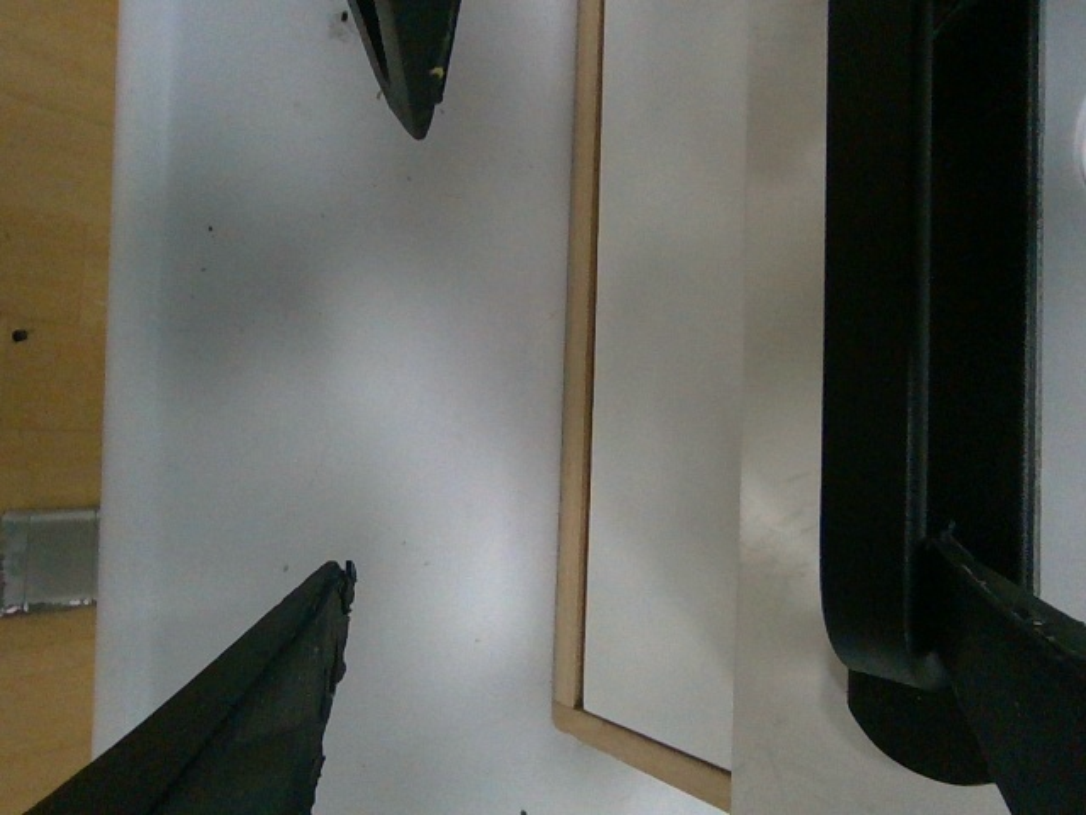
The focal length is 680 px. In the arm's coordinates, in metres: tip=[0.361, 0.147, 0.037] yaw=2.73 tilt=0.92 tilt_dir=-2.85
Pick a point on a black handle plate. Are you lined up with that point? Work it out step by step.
Black handle plate: at (925, 340)
Where the gripper would land if lowered vertically: (230, 489)
Error right in the picture: about 0.021 m
Error up in the picture: about 0.033 m
Picture right, in the arm's axes = (cos(yaw), sin(yaw)) = (cos(2.73), sin(2.73)) = (-0.916, 0.400)
Picture up, in the arm's axes = (-sin(yaw), cos(yaw)) = (-0.400, -0.916)
Move = error right * picture right + error up * picture up = 0.021 * (-0.916, 0.400) + 0.033 * (-0.400, -0.916) = (-0.032, -0.022) m
Goal = tip + move = (0.361, 0.147) + (-0.032, -0.022) = (0.329, 0.125) m
Length of the move = sqrt((-0.032)^2 + (-0.022)^2) = 0.039 m
Lined up (within 0.02 m)? 0.039 >= 0.02, so no
